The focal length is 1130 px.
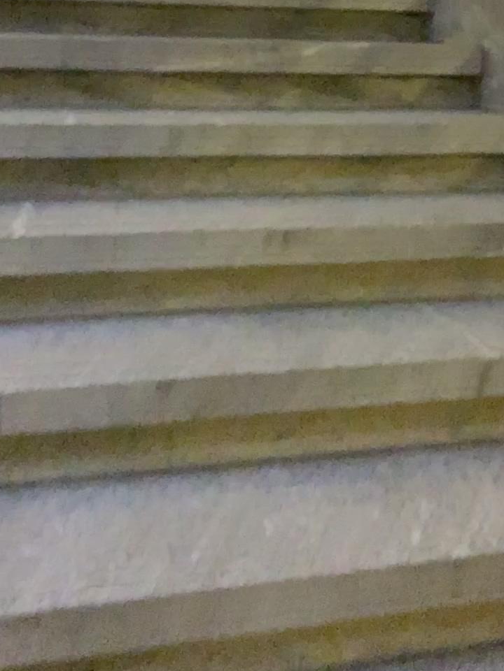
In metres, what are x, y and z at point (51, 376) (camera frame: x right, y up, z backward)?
(-0.29, -0.06, -1.68)

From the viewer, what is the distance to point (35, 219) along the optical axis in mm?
1875

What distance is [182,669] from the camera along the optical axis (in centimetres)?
143

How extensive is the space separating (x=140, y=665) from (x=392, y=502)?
405 mm

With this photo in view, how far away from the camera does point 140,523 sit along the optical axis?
1.51 metres

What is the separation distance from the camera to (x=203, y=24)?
2.79 meters

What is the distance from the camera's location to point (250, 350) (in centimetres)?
180

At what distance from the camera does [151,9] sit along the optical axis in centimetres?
284

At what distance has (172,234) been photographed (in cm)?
191

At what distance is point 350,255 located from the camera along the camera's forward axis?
1.98 m

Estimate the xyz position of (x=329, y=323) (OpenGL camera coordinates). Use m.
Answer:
(0.13, 0.02, -1.89)

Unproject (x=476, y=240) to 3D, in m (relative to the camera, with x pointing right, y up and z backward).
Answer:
(0.41, 0.17, -2.03)

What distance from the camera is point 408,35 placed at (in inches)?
112

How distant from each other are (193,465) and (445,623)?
0.41 metres
